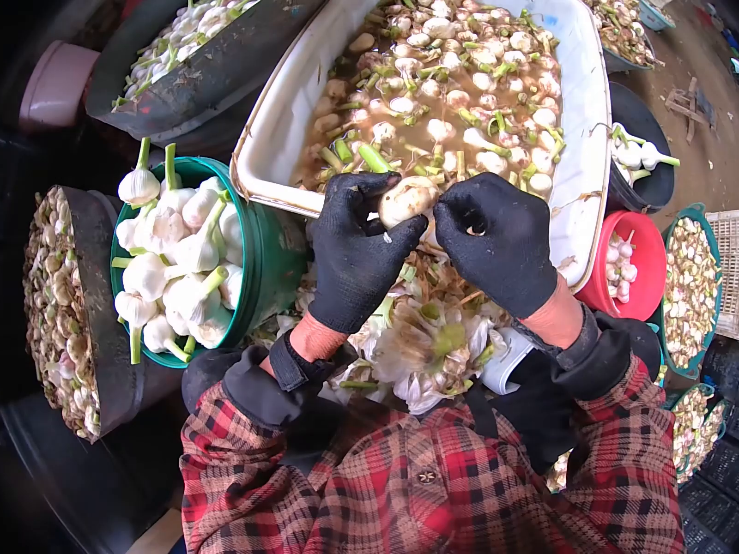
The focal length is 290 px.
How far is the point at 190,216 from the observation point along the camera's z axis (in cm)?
29.0

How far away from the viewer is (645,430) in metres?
0.123

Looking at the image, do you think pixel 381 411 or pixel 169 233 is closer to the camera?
pixel 169 233

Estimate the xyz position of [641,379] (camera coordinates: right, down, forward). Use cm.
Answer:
(26.3, 9.9, 16.7)

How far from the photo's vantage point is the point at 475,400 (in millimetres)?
399

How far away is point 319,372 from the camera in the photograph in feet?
0.749

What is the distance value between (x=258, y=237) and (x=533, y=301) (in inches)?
12.26

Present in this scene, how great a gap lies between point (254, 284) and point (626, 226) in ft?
2.657

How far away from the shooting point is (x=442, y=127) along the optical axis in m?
0.431

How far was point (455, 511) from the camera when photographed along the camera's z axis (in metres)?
0.162

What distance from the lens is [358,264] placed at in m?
0.205

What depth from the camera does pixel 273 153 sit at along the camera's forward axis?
1.204 ft

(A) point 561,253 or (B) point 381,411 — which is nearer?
(A) point 561,253

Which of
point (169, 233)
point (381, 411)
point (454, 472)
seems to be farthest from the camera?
point (381, 411)

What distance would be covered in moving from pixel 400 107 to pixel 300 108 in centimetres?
17.0

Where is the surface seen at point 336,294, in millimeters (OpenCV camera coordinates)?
(-24, 13, 208)

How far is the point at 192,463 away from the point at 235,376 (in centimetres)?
10.3

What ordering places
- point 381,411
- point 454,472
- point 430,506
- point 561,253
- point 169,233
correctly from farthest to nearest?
point 381,411 → point 561,253 → point 169,233 → point 454,472 → point 430,506

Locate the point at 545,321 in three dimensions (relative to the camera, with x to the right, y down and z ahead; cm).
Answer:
(13.8, 3.5, 19.1)

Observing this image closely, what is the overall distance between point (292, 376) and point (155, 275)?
0.239 m

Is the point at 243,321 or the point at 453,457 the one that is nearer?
the point at 453,457

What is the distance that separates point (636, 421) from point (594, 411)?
5.1 cm

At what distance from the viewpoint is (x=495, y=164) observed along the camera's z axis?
41.7 cm
